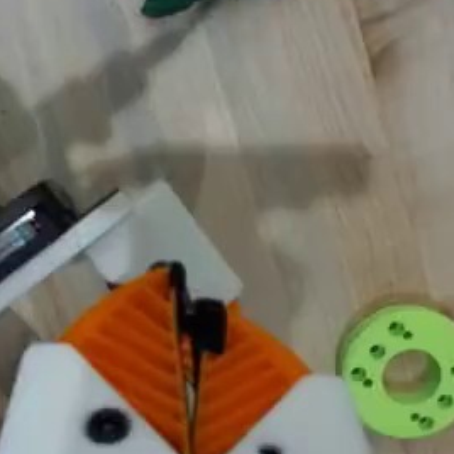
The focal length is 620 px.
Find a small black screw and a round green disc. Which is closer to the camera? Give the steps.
Small black screw: pixel (107, 424), depth ≈ 14.3 cm
Round green disc: pixel (407, 414), depth ≈ 40.4 cm
Comparison: 14.3 < 40.4
Answer: small black screw
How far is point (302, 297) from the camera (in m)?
0.41
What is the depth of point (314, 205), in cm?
40.0
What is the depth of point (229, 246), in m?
0.41
